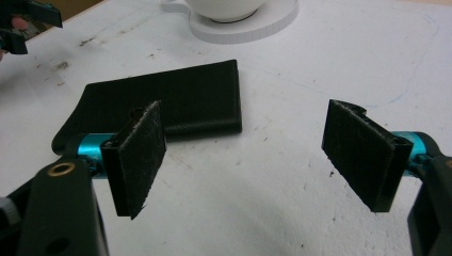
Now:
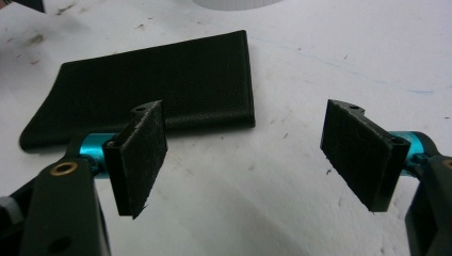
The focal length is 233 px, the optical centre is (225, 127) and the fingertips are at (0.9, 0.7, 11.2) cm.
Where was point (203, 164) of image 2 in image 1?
[200, 161]
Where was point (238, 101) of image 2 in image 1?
[228, 112]
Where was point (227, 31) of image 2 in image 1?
[222, 60]
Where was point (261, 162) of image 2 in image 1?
[247, 159]
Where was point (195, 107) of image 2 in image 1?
[195, 116]
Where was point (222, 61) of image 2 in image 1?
[217, 82]
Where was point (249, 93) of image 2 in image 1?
[238, 106]
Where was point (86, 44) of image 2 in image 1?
[105, 69]
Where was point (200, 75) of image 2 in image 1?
[199, 93]
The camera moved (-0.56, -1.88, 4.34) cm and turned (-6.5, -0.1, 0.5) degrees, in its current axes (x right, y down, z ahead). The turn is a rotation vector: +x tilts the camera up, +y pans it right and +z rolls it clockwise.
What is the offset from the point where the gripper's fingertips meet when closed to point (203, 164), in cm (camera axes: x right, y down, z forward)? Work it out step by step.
Match in image 1: (200, 161)
Lens distortion: small
With the camera's turn undone = (200, 161) rotated by (6.5, 0.1, -0.5) degrees = (201, 135)
Disparity in y = 135 − 164 = -29 px
Pixels from centre = 135 − 127 = 8 px
Depth = (focal length × move down − pixels from centre × move ahead) / disparity = (233 × (-1.88) − 8 × 4.34) / (-29) = (-438.04 − 34.72) / (-29) = -472.76 / (-29) = 16.3 cm
Right of the camera = (x − centre x) × depth / focal length = (203 − 225) × 16.3 / 233 = -1.5 cm
Down from the camera = (y − centre y) × depth / focal length = (164 − 127) × 16.3 / 233 = 2.6 cm
From the fingertips = (right, down, depth) − fingertips = (-1.5, 2.6, 16.3) − (0.9, 0.7, 11.2) = (-2.4, 1.9, 5.1) cm
Is that point where the fingertips would close? no
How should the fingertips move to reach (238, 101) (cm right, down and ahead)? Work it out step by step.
Match in image 1: (228, 112)
Lens distortion: small
With the camera's turn undone = (228, 112) rotated by (6.5, 0.1, -0.5) degrees = (228, 85)
Disparity in y = 85 − 101 = -16 px
Pixels from centre = 85 − 127 = -42 px
Depth = (focal length × move down − pixels from centre × move ahead) / disparity = (233 × (-1.88) − (-42) × 4.34) / (-16) = (-438.04 − (-182.28)) / (-16) = -255.76 / (-16) = 16.0 cm
Right of the camera = (x − centre x) × depth / focal length = (238 − 225) × 16.0 / 233 = 0.9 cm
Down from the camera = (y − centre y) × depth / focal length = (101 − 127) × 16.0 / 233 = -1.8 cm
From the fingertips = (right, down, depth) − fingertips = (0.9, -1.8, 16.0) − (0.9, 0.7, 11.2) = (0.0, -2.5, 4.8) cm
Is that point where the fingertips would close? no
